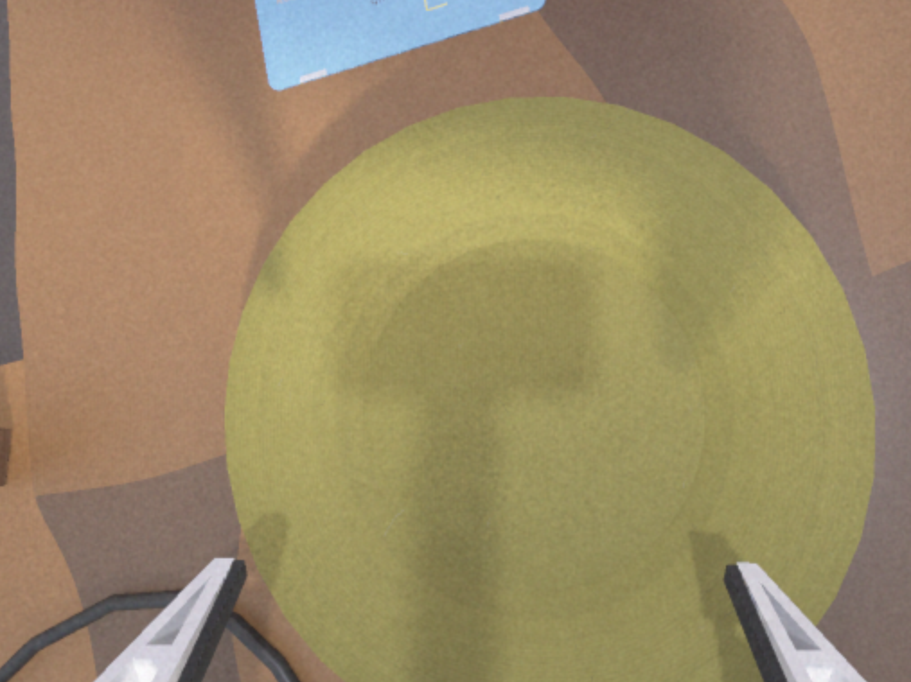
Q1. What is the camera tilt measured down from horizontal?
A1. 75 degrees

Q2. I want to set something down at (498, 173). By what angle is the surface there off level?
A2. 13 degrees

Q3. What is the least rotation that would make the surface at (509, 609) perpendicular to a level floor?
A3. 63 degrees

